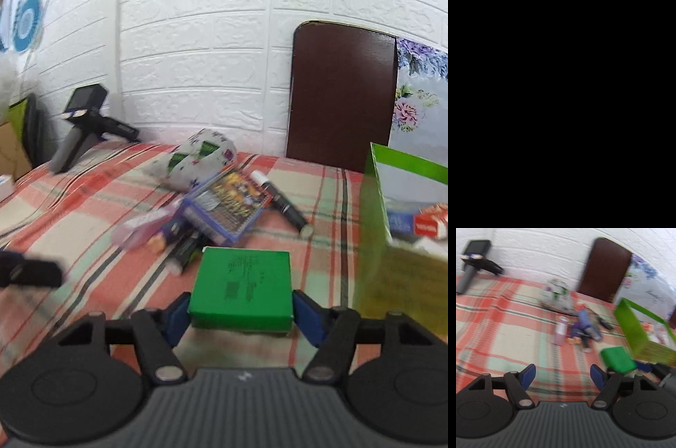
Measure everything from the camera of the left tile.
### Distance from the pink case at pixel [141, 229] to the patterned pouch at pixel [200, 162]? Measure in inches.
4.4 inches

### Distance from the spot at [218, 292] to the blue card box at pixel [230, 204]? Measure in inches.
4.0 inches

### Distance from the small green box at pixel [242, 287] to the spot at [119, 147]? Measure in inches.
17.6 inches

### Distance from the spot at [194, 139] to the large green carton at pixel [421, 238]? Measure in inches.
11.1 inches

